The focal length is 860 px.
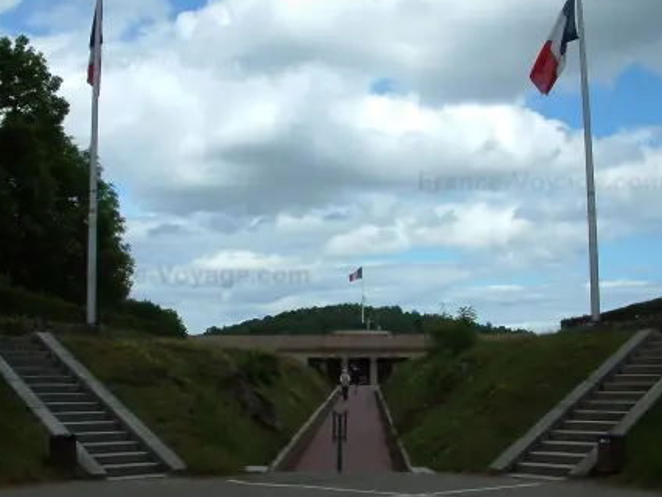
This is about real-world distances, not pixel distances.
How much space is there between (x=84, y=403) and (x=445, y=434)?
7.99m

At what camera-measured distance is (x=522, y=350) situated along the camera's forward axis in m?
22.9

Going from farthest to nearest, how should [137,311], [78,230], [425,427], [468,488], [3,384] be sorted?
[78,230], [137,311], [425,427], [3,384], [468,488]

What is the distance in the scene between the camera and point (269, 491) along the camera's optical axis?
44.3ft

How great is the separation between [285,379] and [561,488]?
2143 centimetres

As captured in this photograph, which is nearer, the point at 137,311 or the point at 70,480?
the point at 70,480

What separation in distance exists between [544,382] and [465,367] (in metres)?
6.13

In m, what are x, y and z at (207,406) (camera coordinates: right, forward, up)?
(-2.83, 19.71, -3.62)

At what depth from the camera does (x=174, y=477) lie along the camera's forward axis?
1552 centimetres

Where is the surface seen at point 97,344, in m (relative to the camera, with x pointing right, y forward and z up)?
(-5.81, 21.43, -2.38)

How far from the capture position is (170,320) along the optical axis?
37.7 meters

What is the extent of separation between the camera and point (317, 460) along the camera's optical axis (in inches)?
872

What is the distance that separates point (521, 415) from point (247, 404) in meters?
7.26

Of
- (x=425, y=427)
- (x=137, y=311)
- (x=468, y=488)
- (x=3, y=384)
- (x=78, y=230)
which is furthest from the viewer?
(x=78, y=230)

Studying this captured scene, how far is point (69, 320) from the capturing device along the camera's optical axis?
27.0 metres

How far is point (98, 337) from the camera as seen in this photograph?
22536mm

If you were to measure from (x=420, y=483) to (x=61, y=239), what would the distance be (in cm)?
3232

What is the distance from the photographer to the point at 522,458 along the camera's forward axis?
54.1 ft

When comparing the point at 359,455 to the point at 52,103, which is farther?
the point at 52,103

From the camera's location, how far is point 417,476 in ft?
52.8

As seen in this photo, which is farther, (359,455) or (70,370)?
(359,455)

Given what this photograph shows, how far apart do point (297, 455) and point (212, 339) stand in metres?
40.2

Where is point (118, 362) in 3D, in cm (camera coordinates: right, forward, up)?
(-504, 2048, -272)
